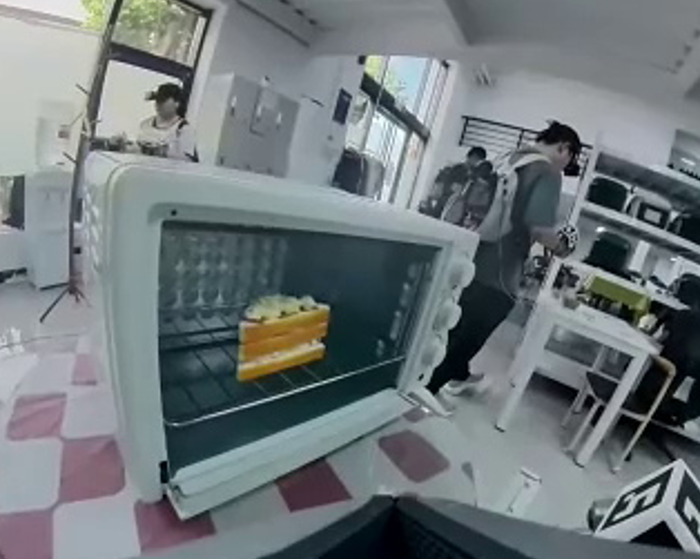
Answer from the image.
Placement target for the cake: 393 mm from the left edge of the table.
Depth check: which is nearer the camera, the spot at pixel (413, 283) or the spot at pixel (257, 344)? Answer in a sentence.
=> Checking the spot at pixel (413, 283) against the spot at pixel (257, 344), the one with less depth is the spot at pixel (257, 344).
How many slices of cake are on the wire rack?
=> There is one slice of cake on the wire rack.
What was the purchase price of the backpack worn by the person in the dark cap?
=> The photo cannot show that.
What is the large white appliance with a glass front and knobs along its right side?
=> A toaster oven.
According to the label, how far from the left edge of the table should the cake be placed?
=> The label states that the cake should be placed 393 mm from the left edge of the table.
